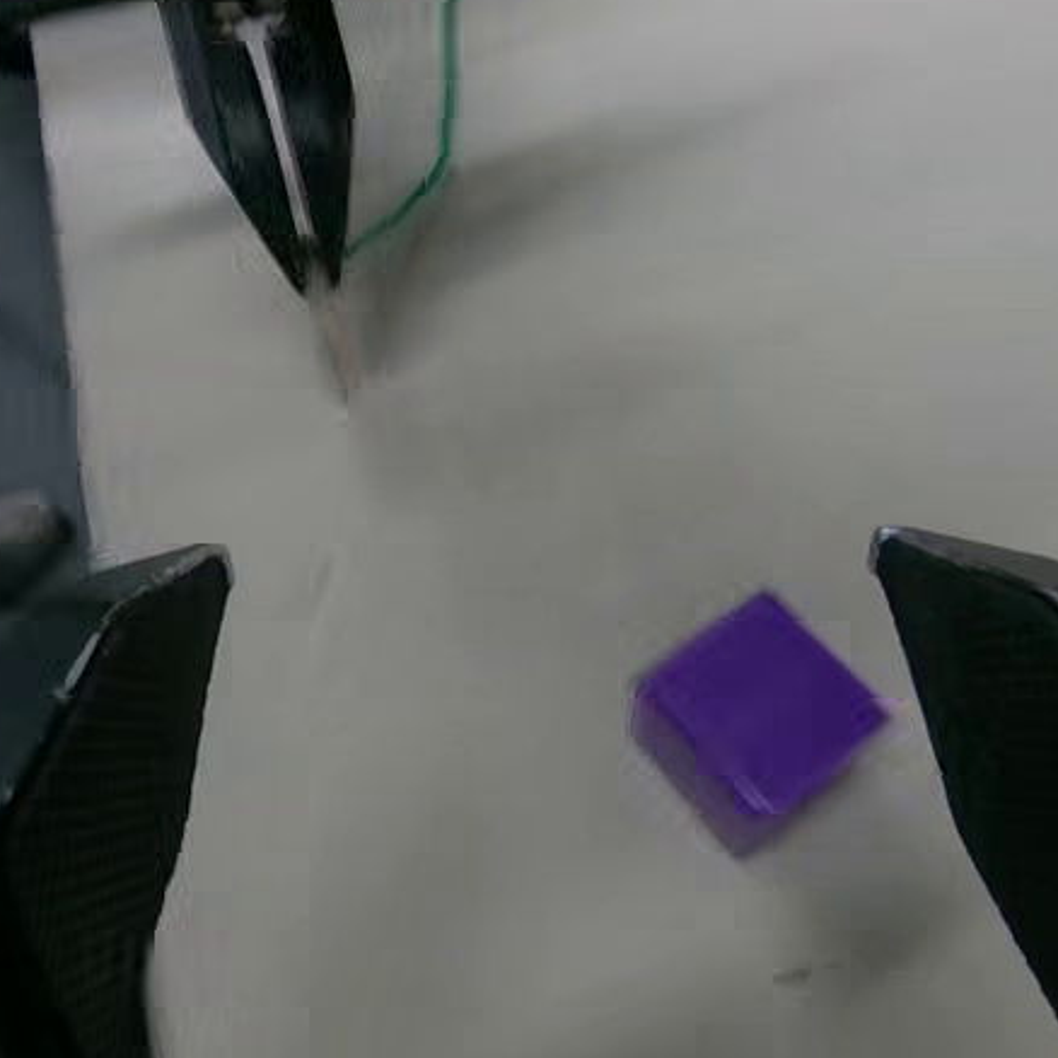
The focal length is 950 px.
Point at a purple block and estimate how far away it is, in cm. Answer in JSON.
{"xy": [750, 716], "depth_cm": 14.6}
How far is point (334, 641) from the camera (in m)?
0.196
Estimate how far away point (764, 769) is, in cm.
14.0
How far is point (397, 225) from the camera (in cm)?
26.8
